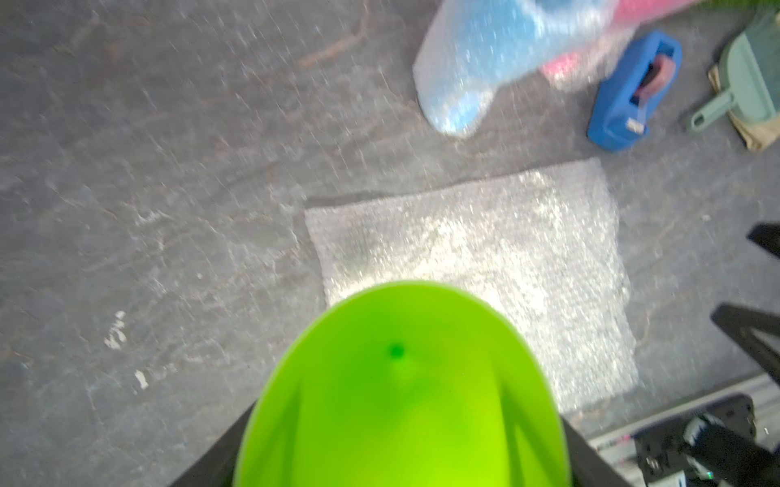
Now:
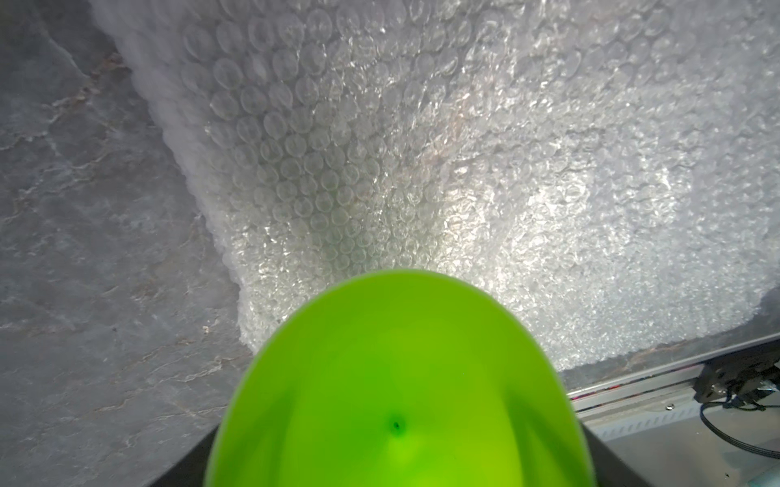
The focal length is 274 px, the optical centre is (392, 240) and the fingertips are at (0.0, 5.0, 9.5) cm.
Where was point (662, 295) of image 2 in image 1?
[568, 361]
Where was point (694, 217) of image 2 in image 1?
[558, 309]
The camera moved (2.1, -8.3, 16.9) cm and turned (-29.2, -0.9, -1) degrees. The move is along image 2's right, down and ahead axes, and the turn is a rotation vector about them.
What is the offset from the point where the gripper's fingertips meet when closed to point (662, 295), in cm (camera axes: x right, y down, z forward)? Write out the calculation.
In image 1: (568, 361)
Lens distortion: small
Without the rotation = (568, 361) rotated by (29.2, 0.9, 1) degrees = (558, 217)
Parallax in x = 558 - 662 = -104 px
Pixels from centre = 558 - 392 = 166 px
Depth = (focal length × move right - pixels from centre × move ahead) / parallax = (274 × 2.1 - 166 × 16.9) / (-104) = (575.4 - 2805.4) / (-104) = -2230 / (-104) = 21.4 cm
Right of the camera ≈ 21.2 cm
Down from the camera ≈ 4.1 cm
From the fingertips = (right, down, depth) - fingertips = (21.2, 4.1, 21.4) - (0.0, 5.0, 9.5) = (21.2, -0.9, 11.9) cm
Between the fingers? no
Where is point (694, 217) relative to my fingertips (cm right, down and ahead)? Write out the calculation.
In image 1: (558, 309)
Lens distortion: small
Without the rotation = (558, 309) rotated by (29.2, 0.9, 1) degrees = (564, 169)
Parallax in x = 564 - 694 = -130 px
Pixels from centre = 564 - 392 = 172 px
Depth = (focal length × move right - pixels from centre × move ahead) / parallax = (274 × 2.1 - 172 × 16.9) / (-130) = (575.4 - 2906.8) / (-130) = -2331.4 / (-130) = 17.9 cm
Right of the camera ≈ 19.9 cm
Down from the camera ≈ -1.4 cm
From the fingertips = (right, down, depth) - fingertips = (19.9, -1.4, 17.9) - (0.0, 5.0, 9.5) = (19.9, -6.4, 8.4) cm
Between the fingers? no
